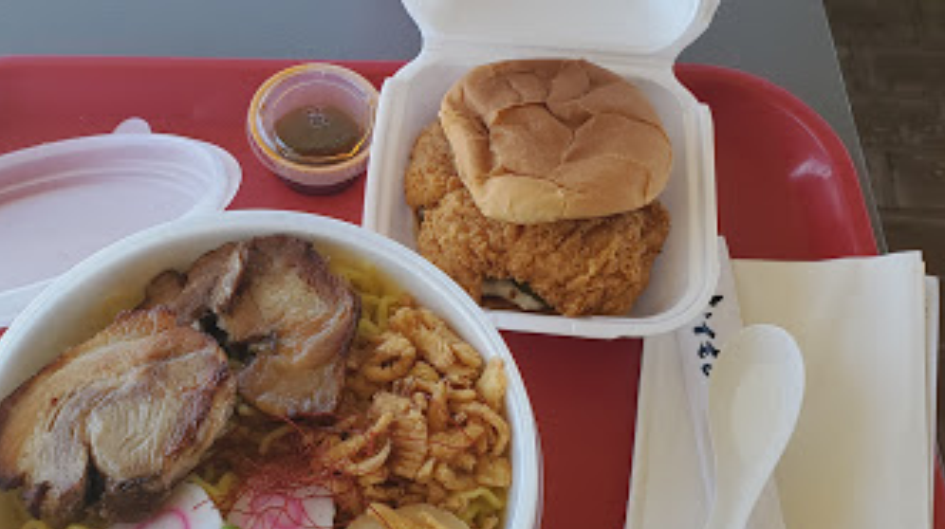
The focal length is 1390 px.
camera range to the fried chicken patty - 60 centimeters.
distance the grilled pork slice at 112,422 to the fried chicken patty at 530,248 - 20 centimeters.
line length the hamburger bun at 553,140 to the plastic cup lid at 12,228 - 24 centimeters.
